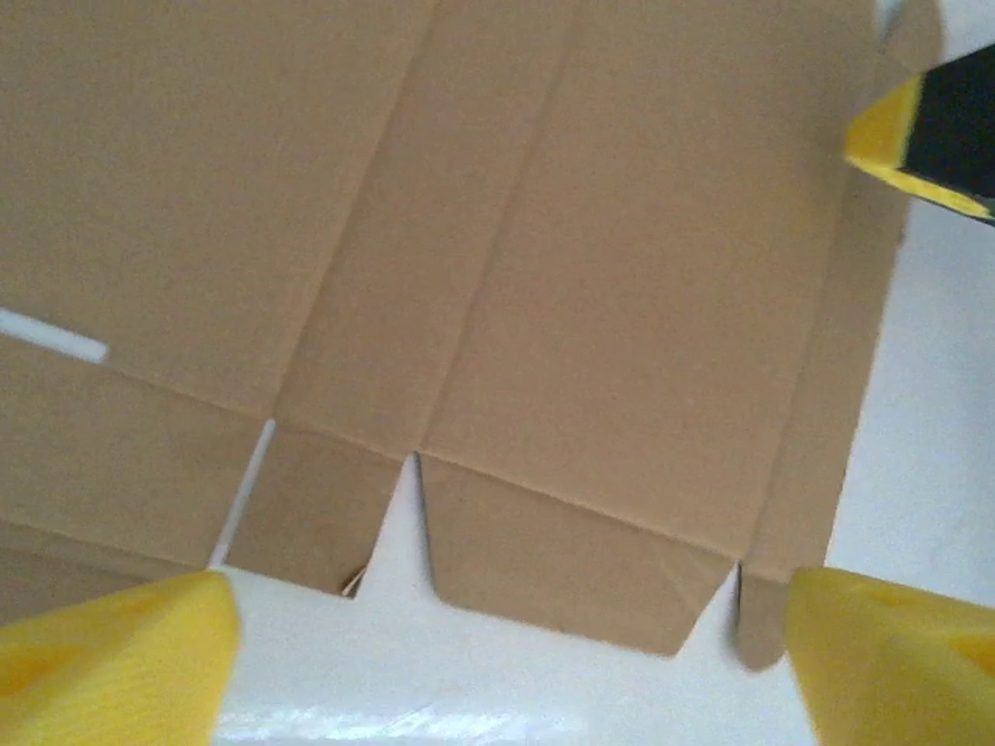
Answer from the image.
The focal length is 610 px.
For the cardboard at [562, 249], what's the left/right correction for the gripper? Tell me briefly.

For the cardboard at [562, 249]: 2.2 cm to the right.

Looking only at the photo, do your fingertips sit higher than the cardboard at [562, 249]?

No.

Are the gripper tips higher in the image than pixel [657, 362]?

No.

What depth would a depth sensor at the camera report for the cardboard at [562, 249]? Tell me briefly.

24.3 cm.

